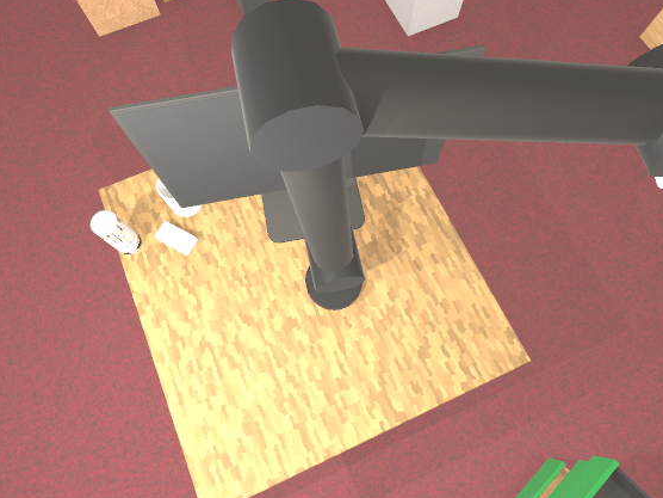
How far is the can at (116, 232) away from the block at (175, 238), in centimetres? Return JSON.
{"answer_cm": 12.9}
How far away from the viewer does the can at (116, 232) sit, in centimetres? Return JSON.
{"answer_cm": 92.5}
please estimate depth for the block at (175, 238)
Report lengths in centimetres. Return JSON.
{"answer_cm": 102.0}
